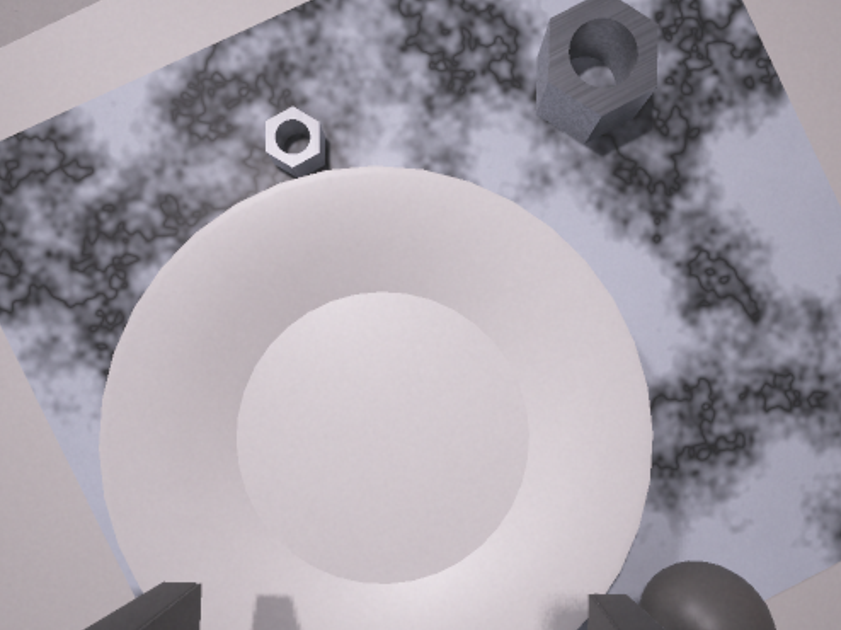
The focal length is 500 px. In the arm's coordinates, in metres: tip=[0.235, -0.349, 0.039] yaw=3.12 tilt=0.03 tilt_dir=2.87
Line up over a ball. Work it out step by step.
Ball: at (712, 613)
Spot straight below the gripper: (404, 553)
Error right in the image ≈ 0.098 m
Error up in the image ≈ -0.007 m
Image right, in the arm's axes = (cos(yaw), sin(yaw)) = (cos(3.12), sin(3.12)) = (-1.000, 0.022)
Image up, in the arm's axes = (-sin(yaw), cos(yaw)) = (-0.022, -1.000)
Move = error right · image right + error up · image up = 0.098 · (-1.000, 0.022) + (-0.007) · (-0.022, -1.000) = (-0.098, 0.009) m
Goal = tip + move = (0.235, -0.349) + (-0.098, 0.009) = (0.137, -0.340) m
Length of the move = √((-0.098)² + 0.009²) = 0.098 m
Lined up before the move (within 0.02 m)? 0.098 ≥ 0.02, so no
